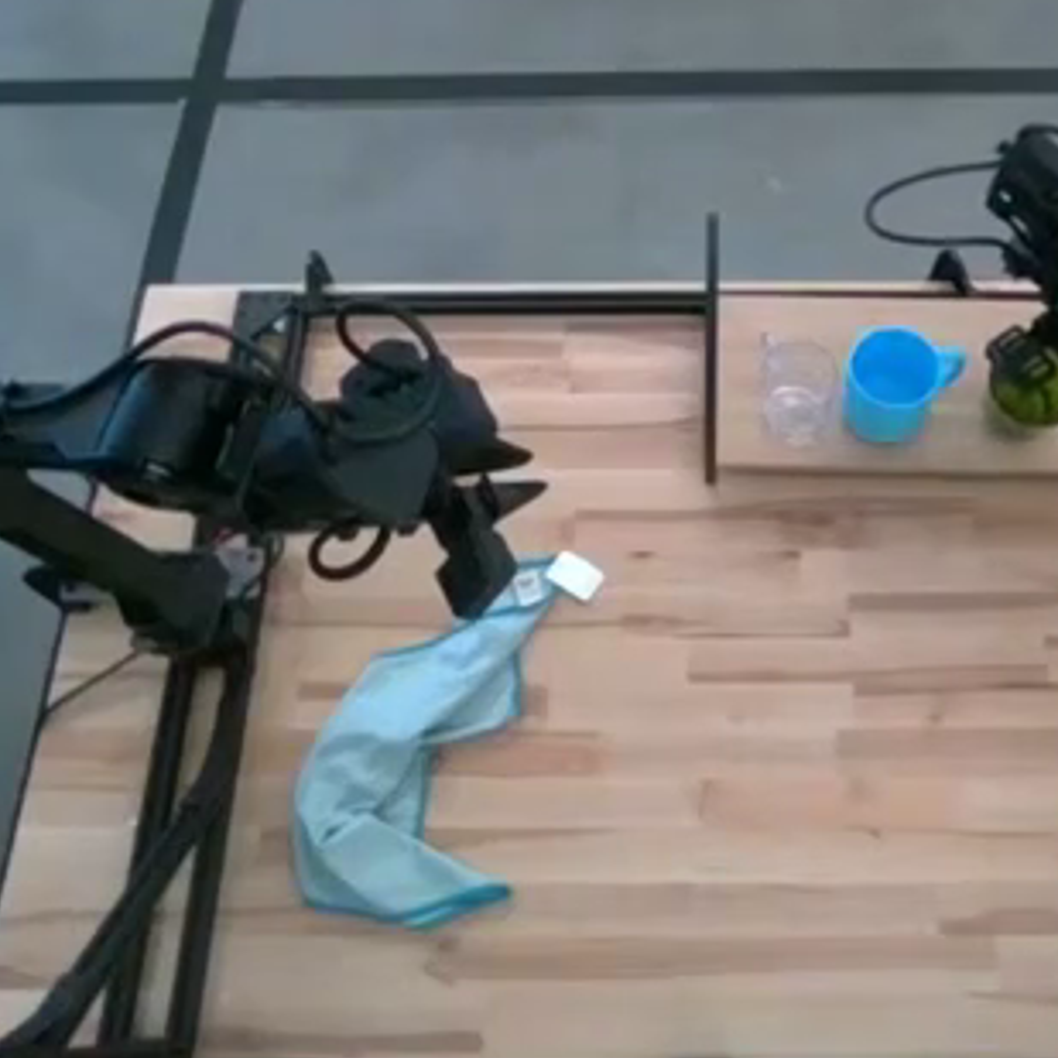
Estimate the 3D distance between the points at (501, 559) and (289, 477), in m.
0.136
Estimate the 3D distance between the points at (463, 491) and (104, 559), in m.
0.354
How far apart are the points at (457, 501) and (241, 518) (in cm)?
12.4
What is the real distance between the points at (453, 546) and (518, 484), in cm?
8.3
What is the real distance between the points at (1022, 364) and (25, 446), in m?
0.708
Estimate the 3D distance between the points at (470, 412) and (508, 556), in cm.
8.7
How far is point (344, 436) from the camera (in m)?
0.539
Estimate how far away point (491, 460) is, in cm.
73.0
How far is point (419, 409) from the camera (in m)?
0.626
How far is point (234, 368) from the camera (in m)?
0.584
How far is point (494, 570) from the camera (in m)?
0.626
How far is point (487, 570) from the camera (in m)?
0.625
